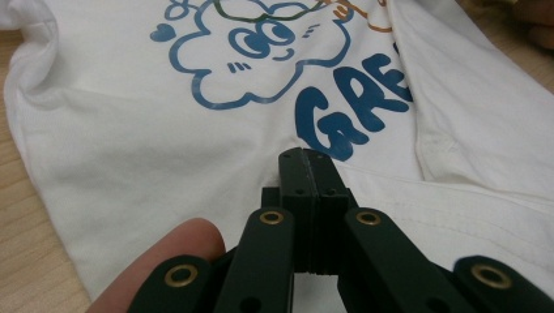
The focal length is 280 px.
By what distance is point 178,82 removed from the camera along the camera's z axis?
12.8cm

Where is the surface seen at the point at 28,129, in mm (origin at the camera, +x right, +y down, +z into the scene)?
(-89, -10, 101)

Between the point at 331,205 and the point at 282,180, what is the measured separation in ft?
0.053

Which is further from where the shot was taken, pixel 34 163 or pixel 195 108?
pixel 195 108

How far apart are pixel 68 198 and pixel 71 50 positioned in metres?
0.077

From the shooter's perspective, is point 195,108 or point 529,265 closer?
point 529,265

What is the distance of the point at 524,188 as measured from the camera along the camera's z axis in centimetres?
11.2

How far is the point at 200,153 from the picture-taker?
0.362 feet

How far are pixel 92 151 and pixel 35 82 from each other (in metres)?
0.039

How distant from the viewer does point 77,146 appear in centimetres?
10.2

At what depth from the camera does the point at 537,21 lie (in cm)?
20.2

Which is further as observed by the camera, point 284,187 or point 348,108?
point 348,108

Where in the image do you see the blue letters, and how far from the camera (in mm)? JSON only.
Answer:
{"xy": [339, 146], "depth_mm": 126}

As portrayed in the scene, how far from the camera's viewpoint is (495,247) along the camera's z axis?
3.65 inches

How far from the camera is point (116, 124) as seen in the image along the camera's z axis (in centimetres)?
11.0

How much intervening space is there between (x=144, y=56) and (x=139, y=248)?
0.299 ft

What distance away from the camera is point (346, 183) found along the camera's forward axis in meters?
0.100

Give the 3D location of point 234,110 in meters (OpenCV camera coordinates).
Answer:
(-0.019, -0.021, 0.125)
